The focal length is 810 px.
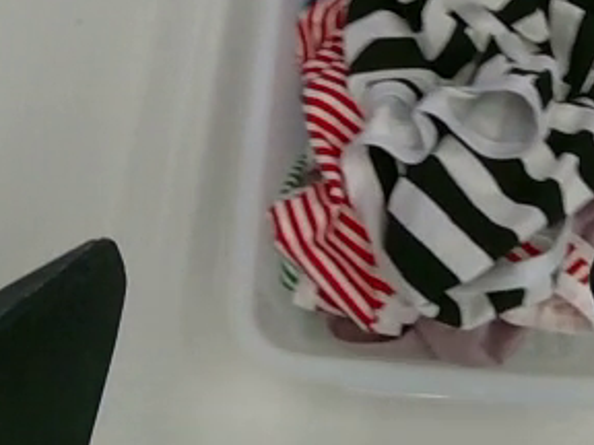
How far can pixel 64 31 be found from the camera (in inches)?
22.98

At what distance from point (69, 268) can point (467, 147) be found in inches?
12.46

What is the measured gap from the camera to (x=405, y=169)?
417mm

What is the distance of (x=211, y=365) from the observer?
0.504m

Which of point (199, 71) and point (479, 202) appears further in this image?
point (199, 71)

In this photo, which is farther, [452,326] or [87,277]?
[452,326]

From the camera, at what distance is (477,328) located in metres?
0.433

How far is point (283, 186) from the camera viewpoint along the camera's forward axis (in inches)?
18.48

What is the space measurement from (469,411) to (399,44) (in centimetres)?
23.1

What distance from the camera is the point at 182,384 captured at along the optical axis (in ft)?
1.638

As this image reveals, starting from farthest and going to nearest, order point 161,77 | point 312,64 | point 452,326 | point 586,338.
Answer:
point 161,77 > point 586,338 > point 312,64 > point 452,326

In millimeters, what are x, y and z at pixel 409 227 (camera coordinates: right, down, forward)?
(57, 2, 401)

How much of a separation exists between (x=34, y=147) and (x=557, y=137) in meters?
0.339

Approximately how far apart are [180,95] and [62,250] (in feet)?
0.437

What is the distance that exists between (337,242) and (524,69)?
0.140 m

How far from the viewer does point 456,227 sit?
15.46 inches

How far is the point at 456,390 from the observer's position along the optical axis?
16.01 inches

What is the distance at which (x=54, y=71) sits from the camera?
0.572 metres

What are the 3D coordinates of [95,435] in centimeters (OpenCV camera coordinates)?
(-11.4, 12.2, 48.6)

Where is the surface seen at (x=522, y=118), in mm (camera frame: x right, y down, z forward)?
(120, -55, 415)

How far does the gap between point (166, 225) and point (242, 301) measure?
0.139 meters

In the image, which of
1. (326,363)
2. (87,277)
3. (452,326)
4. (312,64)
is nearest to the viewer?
(87,277)

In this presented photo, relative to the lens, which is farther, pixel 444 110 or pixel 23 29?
pixel 23 29
